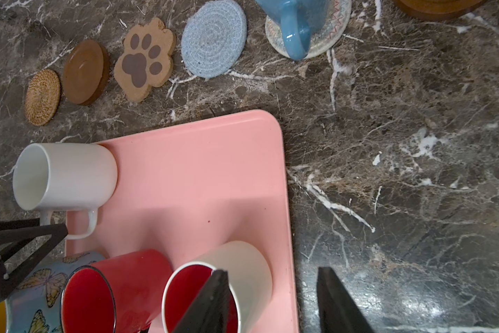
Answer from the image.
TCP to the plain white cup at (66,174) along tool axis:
19 cm
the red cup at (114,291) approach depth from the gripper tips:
9 cm
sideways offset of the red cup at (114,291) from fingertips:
left 16 cm
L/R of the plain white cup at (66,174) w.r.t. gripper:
left
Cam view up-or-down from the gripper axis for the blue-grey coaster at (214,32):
up
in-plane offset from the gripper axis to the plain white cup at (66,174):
left 26 cm / down 8 cm
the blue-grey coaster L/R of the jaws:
left
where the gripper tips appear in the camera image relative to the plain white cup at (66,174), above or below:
below
